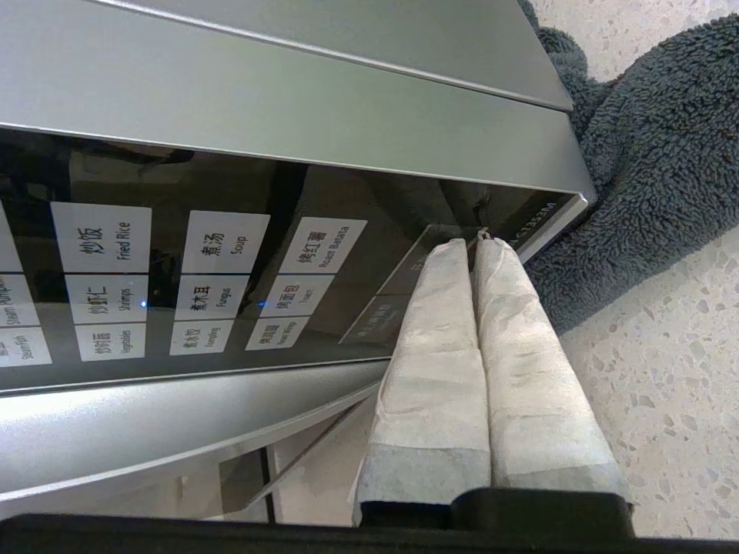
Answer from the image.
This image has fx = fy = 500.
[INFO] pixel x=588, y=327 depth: 15.0cm
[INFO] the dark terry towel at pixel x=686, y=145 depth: 10.7cm
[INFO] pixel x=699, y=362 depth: 12.1cm
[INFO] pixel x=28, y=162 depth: 7.9cm
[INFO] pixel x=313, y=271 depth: 12.3cm
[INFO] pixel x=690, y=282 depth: 12.3cm
